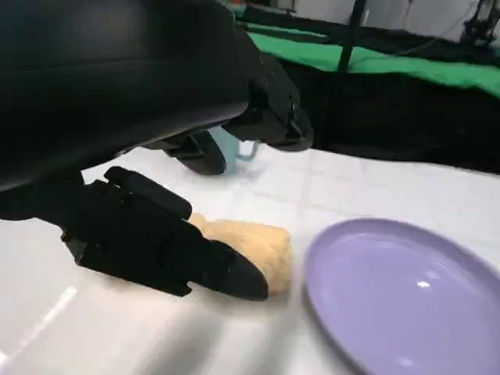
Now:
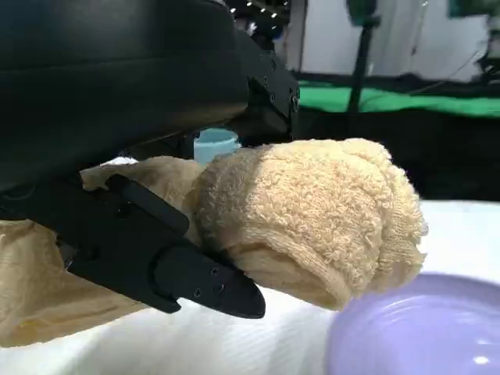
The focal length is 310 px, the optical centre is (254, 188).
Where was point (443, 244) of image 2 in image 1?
[395, 198]
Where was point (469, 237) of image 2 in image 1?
[415, 194]
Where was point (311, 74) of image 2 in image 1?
[304, 20]
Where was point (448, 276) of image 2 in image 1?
[390, 222]
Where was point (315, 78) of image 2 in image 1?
[308, 27]
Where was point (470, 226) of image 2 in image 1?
[419, 185]
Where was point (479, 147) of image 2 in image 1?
[446, 113]
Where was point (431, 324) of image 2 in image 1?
[373, 252]
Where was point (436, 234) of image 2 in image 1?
[391, 190]
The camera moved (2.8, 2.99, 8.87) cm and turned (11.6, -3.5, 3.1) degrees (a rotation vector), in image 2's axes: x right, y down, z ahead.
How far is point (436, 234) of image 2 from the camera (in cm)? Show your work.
In image 1: (391, 190)
Lens distortion: small
Without the rotation = (391, 190) rotated by (-11.6, 3.5, -3.1) degrees = (419, 246)
Shift in x = 419 - 436 = -17 px
Pixels from centre = 419 - 254 = 165 px
Depth = (focal length * move right - pixels from centre * move ahead) / shift = (310 * 2.8 - 165 * 8.87) / (-17) = (868 - 1463.55) / (-17) = -595.55 / (-17) = 35.0 cm
